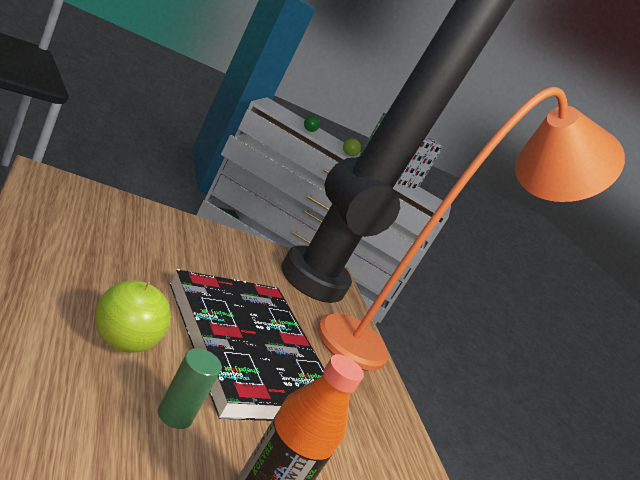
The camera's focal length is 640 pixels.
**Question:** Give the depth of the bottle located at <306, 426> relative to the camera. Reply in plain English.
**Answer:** The bottle located at <306, 426> sits 20.1in from the camera.

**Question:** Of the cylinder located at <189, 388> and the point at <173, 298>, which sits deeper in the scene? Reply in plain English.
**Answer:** From the camera's viewpoint, the farther of the cylinder located at <189, 388> and the point at <173, 298> is the point at <173, 298>.

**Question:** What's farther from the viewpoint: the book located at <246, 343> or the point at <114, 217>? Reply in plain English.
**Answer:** Between the book located at <246, 343> and the point at <114, 217>, the greater distance from the camera belongs to the point at <114, 217>.

